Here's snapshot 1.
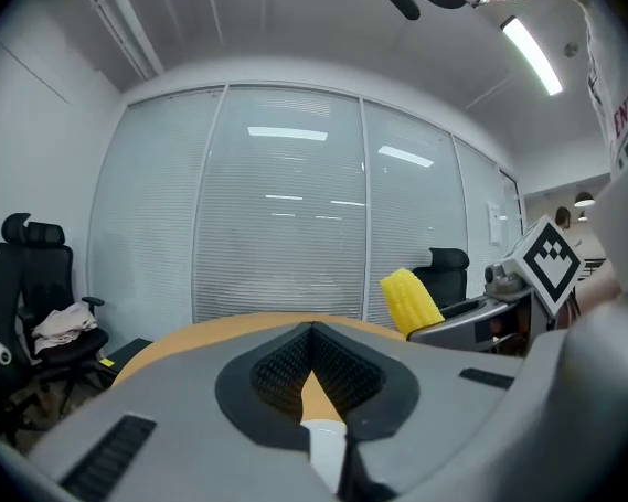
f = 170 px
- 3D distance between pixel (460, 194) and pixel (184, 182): 221.9 cm.
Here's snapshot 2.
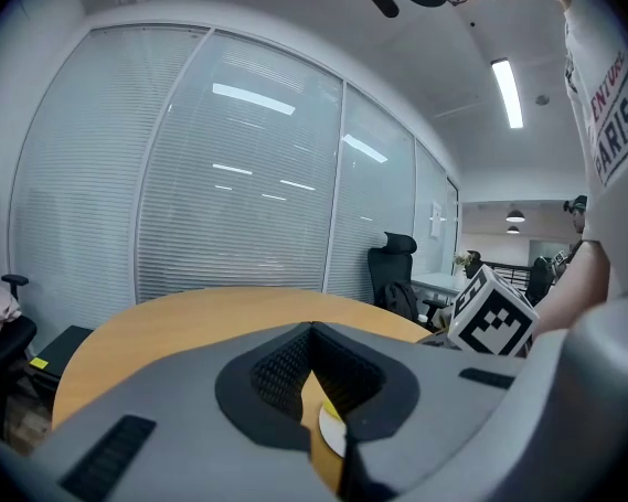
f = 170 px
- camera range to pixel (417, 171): 159.9 cm.
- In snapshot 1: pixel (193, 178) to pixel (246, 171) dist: 34.8 cm.
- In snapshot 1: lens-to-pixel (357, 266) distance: 102.1 cm.
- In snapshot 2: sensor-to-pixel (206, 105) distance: 59.1 cm.
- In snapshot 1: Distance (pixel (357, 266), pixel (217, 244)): 84.6 cm.
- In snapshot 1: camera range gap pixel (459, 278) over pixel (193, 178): 20.1 cm.
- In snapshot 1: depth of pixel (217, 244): 88.3 cm.
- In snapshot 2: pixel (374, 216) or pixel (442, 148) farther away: Pixel (442, 148).
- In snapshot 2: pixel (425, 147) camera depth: 166.6 cm.
